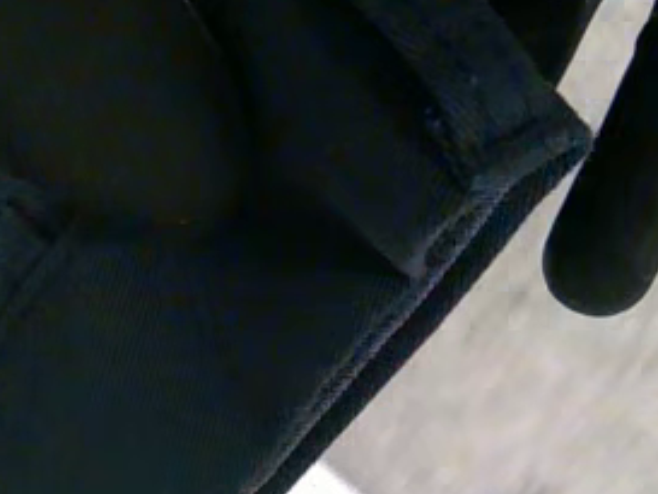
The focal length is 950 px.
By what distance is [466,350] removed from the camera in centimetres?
58.4

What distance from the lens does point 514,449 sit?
0.571m

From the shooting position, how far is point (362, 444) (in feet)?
2.019

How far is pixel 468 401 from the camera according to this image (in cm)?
58.3
